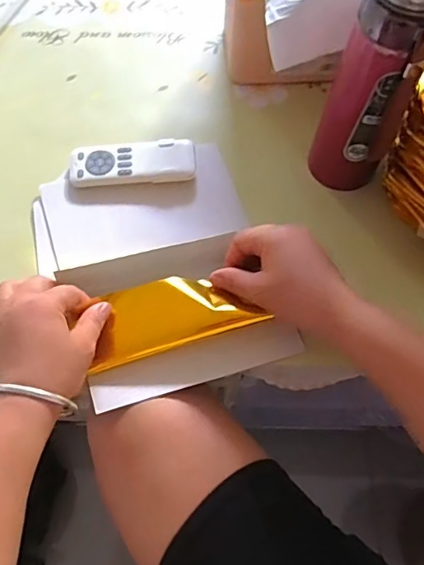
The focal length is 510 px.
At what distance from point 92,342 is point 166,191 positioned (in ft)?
0.626

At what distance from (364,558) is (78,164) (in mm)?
468

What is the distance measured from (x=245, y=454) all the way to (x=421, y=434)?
14.4 cm

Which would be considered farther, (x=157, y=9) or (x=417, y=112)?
(x=157, y=9)

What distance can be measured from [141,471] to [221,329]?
5.41 inches

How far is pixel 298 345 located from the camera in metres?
0.454

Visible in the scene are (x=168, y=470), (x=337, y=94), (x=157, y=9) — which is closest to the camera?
(x=168, y=470)

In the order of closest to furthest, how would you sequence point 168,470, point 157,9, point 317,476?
1. point 168,470
2. point 157,9
3. point 317,476

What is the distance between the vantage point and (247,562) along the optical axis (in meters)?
0.466

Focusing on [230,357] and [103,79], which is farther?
[103,79]

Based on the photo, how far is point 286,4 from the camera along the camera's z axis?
478mm

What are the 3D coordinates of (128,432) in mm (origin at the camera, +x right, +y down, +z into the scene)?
(-70, 125, 413)

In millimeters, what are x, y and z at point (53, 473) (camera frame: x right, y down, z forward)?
(-257, 310, 790)

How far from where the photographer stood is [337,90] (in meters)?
0.464

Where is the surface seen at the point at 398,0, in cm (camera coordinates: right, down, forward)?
(12.5, -18.9, 37.3)

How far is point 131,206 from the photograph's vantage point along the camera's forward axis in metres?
0.513

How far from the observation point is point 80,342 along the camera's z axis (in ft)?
1.266

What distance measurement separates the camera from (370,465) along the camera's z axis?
943mm

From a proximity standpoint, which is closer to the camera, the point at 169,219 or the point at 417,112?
the point at 417,112

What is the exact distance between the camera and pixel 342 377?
0.489 m

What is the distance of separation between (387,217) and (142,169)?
9.75 inches

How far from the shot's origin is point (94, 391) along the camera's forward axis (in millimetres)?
426

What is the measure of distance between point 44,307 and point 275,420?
0.506 meters
